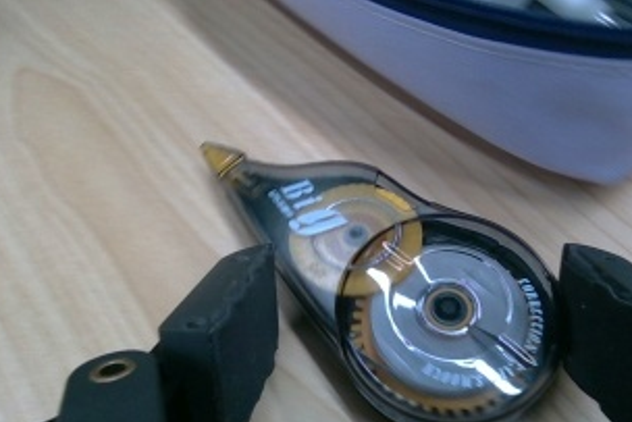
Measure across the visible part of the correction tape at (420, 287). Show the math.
Real size ~ 3.6 cm
Edge pixels: (309, 314), (461, 212)
Apparent size = sqrt((461 - 309)**2 + (314 - 212)**2) = 183 px
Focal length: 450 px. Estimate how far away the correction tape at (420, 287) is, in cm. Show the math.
Depth = focal length * real size / apparent size = 450 * 3.6 / 183 = 8.9 cm
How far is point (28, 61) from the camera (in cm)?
15.7
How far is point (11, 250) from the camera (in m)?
0.118
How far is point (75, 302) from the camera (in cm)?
11.1
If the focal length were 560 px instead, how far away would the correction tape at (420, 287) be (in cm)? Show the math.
Depth = focal length * real size / apparent size = 560 * 3.6 / 183 = 11.0 cm
